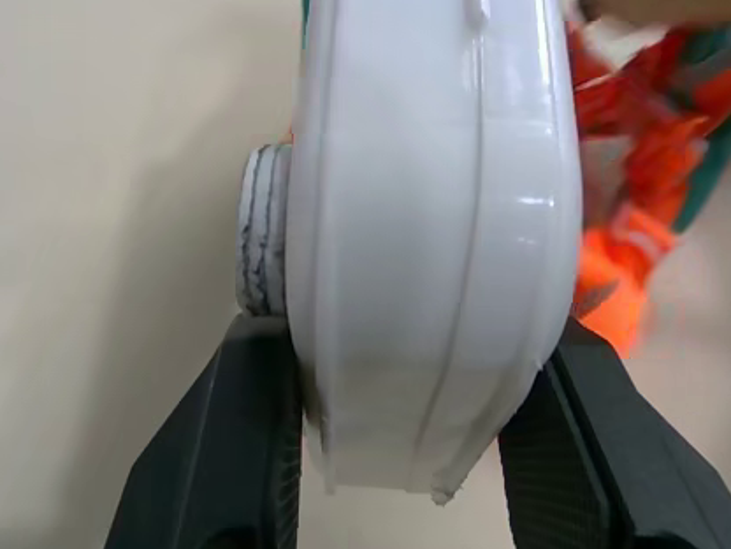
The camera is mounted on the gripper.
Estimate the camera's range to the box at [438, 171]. 0.060 m
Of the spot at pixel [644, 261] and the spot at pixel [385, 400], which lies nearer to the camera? The spot at pixel [385, 400]
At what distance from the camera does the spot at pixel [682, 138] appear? 0.290 m
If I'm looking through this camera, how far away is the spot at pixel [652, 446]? 0.063 m
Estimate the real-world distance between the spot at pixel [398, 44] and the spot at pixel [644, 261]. 0.267 m
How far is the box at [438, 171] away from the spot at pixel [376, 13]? 0.017 m
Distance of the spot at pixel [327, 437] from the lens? 0.079 m
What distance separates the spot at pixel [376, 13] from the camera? 0.065 m
